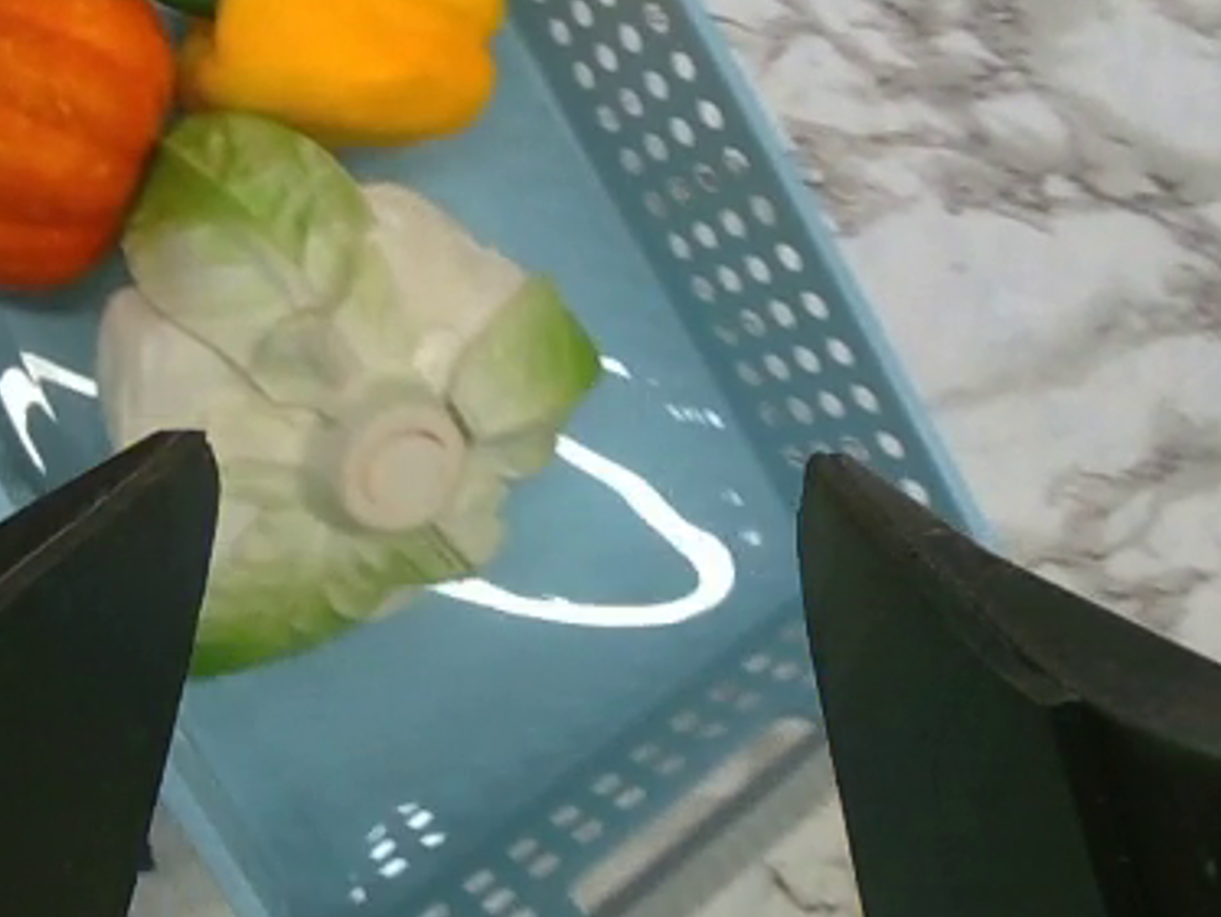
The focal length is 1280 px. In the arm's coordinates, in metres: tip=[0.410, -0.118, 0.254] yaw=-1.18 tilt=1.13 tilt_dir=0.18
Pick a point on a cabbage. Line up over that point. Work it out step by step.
Cabbage: at (370, 367)
Spot straight below the gripper: (256, 541)
Offset right in the picture ≈ 0.021 m
Offset up in the picture ≈ 0.038 m
Picture right, in the arm's axes = (cos(yaw), sin(yaw)) = (cos(-1.18), sin(-1.18)) = (0.381, -0.925)
Picture up, in the arm's axes = (-sin(yaw), cos(yaw)) = (0.925, 0.381)
Move = offset right × picture right + offset up × picture up = 0.021 × (0.381, -0.925) + 0.038 × (0.925, 0.381) = (0.043, -0.005) m
Target = tip + move = (0.410, -0.118) + (0.043, -0.005) = (0.453, -0.123) m
Distance to move = √(0.043² + (-0.005)²) = 0.043 m
Lined up to begin with (within 0.02 m)? 0.043 ≥ 0.02, so no
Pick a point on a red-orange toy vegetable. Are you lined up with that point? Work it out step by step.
Red-orange toy vegetable: at (37, 89)
Spot straight below the gripper: (256, 541)
Offset right in the picture ≈ -0.054 m
Offset up in the picture ≈ 0.096 m
Picture right, in the arm's axes = (cos(yaw), sin(yaw)) = (cos(-1.18), sin(-1.18)) = (0.381, -0.925)
Picture up, in the arm's axes = (-sin(yaw), cos(yaw)) = (0.925, 0.381)
Move = offset right × picture right + offset up × picture up = -0.054 × (0.381, -0.925) + 0.096 × (0.925, 0.381) = (0.068, 0.087) m
Target = tip + move = (0.410, -0.118) + (0.068, 0.087) = (0.478, -0.031) m
Distance to move = √(0.068² + 0.087²) = 0.110 m
Lined up (within 0.02 m)? 0.110 ≥ 0.02, so no
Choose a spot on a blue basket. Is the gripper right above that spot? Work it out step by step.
Blue basket: at (458, 807)
Spot straight below the gripper: (256, 541)
Offset right in the picture ≈ 0.073 m
Offset up in the picture ≈ -0.072 m
Picture right, in the arm's axes = (cos(yaw), sin(yaw)) = (cos(-1.18), sin(-1.18)) = (0.381, -0.925)
Picture up, in the arm's axes = (-sin(yaw), cos(yaw)) = (0.925, 0.381)
Move = offset right × picture right + offset up × picture up = 0.073 × (0.381, -0.925) + (-0.072) × (0.925, 0.381) = (-0.039, -0.095) m
Target = tip + move = (0.410, -0.118) + (-0.039, -0.095) = (0.371, -0.213) m
Distance to move = √((-0.039)² + (-0.095)²) = 0.103 m
Lined up (within 0.02 m)? 0.103 ≥ 0.02, so no
